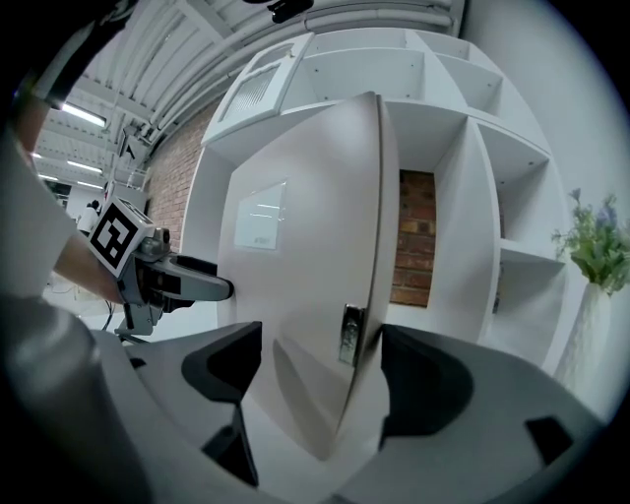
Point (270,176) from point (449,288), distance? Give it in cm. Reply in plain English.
The vector from point (270,176) to point (449,288) has a length of 38.2 cm.
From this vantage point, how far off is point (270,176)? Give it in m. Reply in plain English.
Relative to the camera, point (270,176) sits at a depth of 0.109 m.
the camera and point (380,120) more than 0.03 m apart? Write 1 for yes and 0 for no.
1
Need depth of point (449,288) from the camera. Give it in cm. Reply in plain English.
The range from the camera to point (449,288) is 25.7 cm.
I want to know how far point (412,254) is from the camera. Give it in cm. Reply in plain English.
The range from the camera to point (412,254) is 43.8 cm.
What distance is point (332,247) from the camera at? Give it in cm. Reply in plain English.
Point (332,247) has a depth from the camera of 7.4 cm.
